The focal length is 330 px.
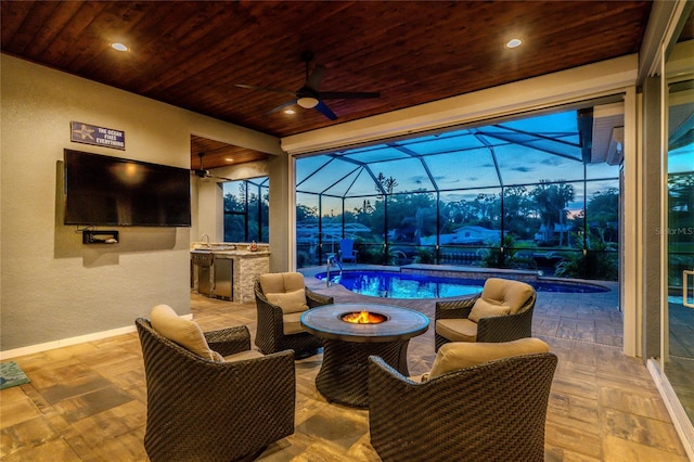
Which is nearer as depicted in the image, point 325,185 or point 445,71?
point 445,71

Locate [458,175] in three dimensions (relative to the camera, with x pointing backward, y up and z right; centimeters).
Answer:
(-1126, 190, 379)

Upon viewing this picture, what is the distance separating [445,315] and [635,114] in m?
2.99

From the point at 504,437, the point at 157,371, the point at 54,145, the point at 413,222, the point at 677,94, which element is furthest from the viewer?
the point at 413,222

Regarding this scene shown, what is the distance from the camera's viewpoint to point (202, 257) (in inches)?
274

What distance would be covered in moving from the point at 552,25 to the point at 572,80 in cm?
108

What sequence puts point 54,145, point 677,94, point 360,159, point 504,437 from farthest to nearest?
1. point 360,159
2. point 54,145
3. point 677,94
4. point 504,437

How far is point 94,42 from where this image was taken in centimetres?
330

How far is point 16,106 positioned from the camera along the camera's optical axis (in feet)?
11.7

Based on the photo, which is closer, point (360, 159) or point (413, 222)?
point (360, 159)

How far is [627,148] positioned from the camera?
3605 millimetres

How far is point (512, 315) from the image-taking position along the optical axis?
2965mm

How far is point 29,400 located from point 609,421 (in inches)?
174

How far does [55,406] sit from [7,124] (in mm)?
2976

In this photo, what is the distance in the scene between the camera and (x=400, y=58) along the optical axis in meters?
3.60

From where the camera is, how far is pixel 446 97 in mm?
4668

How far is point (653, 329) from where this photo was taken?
3.21m

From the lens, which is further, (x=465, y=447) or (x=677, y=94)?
(x=677, y=94)

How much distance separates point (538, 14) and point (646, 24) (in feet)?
3.39

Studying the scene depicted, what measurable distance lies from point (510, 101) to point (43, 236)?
227 inches

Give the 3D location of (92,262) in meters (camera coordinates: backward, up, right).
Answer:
(-4.11, -0.40, -3.17)

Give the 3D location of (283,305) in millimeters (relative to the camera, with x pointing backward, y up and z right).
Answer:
(-3615, -813, -694)

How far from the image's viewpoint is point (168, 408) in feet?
5.75
